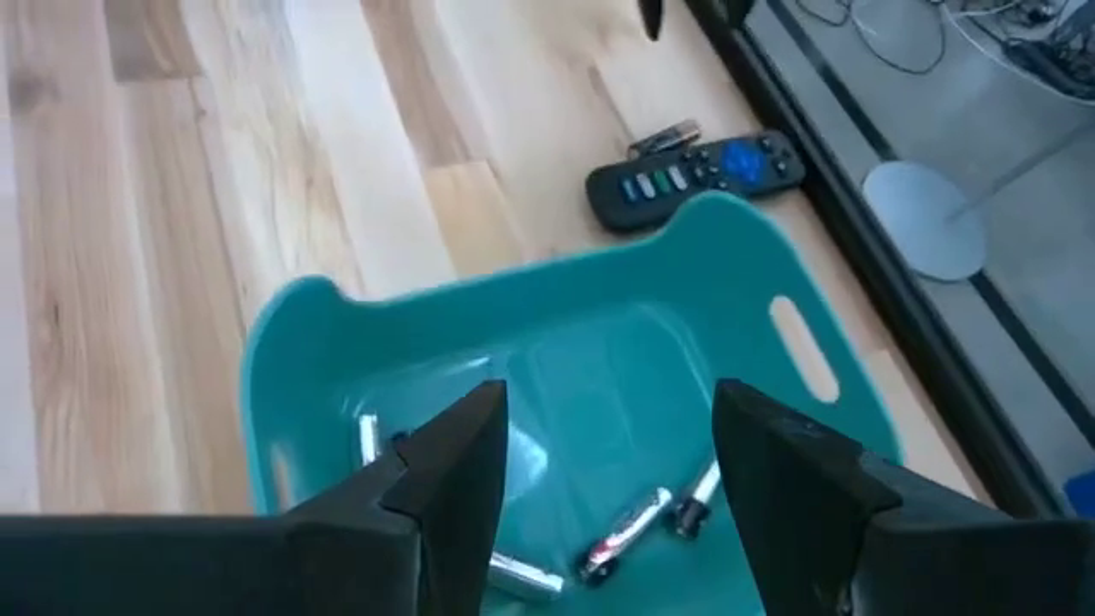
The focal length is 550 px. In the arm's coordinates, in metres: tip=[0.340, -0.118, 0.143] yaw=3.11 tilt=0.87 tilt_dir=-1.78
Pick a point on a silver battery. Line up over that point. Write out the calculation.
Silver battery: pixel (522, 580)
Where the gripper would land: (511, 510)
Error right in the image ≈ 0.004 m
Error up in the image ≈ -0.028 m
Image right, in the arm's axes = (cos(yaw), sin(yaw)) = (cos(3.11), sin(3.11)) = (-1.000, 0.032)
Image up, in the arm's axes = (-sin(yaw), cos(yaw)) = (-0.032, -1.000)
Move = error right × image right + error up × image up = 0.004 × (-1.000, 0.032) + (-0.028) × (-0.032, -1.000) = (-0.003, 0.028) m
Goal = tip + move = (0.340, -0.118) + (-0.003, 0.028) = (0.337, -0.090) m
Length of the move = √((-0.003)² + 0.028²) = 0.028 m
Already lined up (within 0.02 m)? 0.028 ≥ 0.02, so no
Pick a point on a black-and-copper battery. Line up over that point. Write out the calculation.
Black-and-copper battery: pixel (681, 134)
Where the gripper would land: (511, 510)
Error right in the image ≈ 0.092 m
Error up in the image ≈ 0.218 m
Image right, in the arm's axes = (cos(yaw), sin(yaw)) = (cos(3.11), sin(3.11)) = (-1.000, 0.032)
Image up, in the arm's axes = (-sin(yaw), cos(yaw)) = (-0.032, -1.000)
Move = error right × image right + error up × image up = 0.092 × (-1.000, 0.032) + 0.218 × (-0.032, -1.000) = (-0.099, -0.215) m
Goal = tip + move = (0.340, -0.118) + (-0.099, -0.215) = (0.241, -0.333) m
Length of the move = √((-0.099)² + (-0.215)²) = 0.237 m
Already lined up (within 0.02 m)? 0.237 ≥ 0.02, so no
